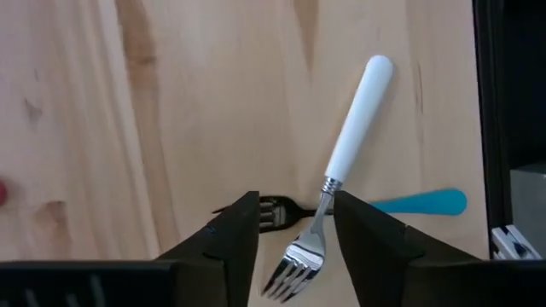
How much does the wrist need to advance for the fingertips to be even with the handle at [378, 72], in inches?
3 inches

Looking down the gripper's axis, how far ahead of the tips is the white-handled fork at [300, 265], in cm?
4 centimetres

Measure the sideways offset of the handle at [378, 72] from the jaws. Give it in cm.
right by 6 centimetres

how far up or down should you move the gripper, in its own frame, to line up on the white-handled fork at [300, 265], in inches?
down by 3 inches

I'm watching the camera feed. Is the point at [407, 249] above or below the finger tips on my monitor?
below

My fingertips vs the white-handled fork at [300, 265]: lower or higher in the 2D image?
higher

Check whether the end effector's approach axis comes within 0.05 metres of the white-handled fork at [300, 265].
nope

